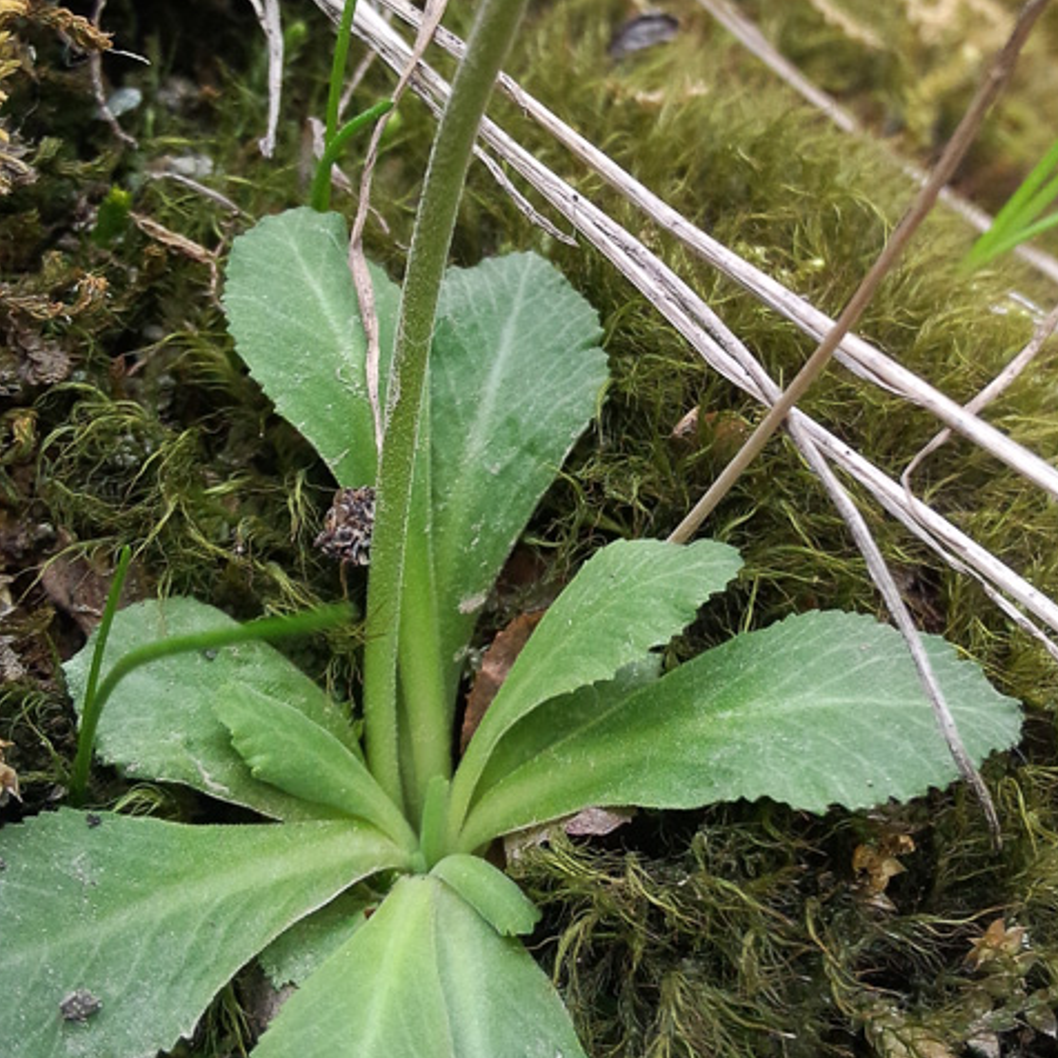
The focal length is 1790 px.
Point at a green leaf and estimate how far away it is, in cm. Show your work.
Location: (763, 727)
Edge pixels: (478, 803), (1012, 701)
Span in pixels = sqrt((1012 - 478)**2 + (803 - 701)**2) = 544 px
Actual span ~ 4.7 cm
Distance from the camera = focal length * actual span / span in pixels = 1790 * 4.7 / 544 = 15.5 cm
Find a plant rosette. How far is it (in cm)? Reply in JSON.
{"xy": [405, 867], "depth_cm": 16.5}
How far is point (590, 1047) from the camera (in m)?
0.153
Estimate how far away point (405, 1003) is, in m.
0.148
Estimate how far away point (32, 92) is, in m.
0.180
